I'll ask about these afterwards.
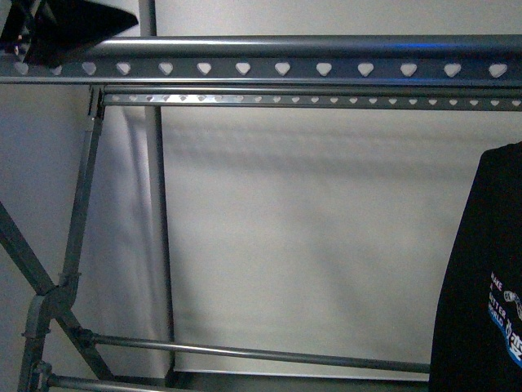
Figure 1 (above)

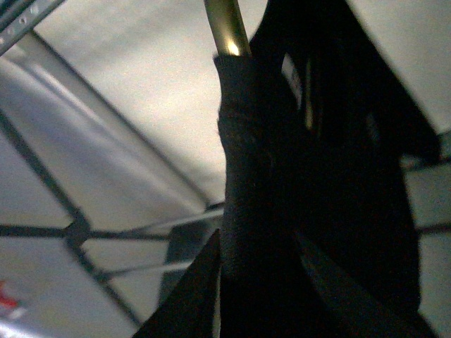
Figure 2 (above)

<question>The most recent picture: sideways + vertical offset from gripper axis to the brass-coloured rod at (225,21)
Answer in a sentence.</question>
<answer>The in-plane displacement between the gripper axis and the brass-coloured rod at (225,21) amounts to 0.8 cm left and 6.7 cm up.</answer>
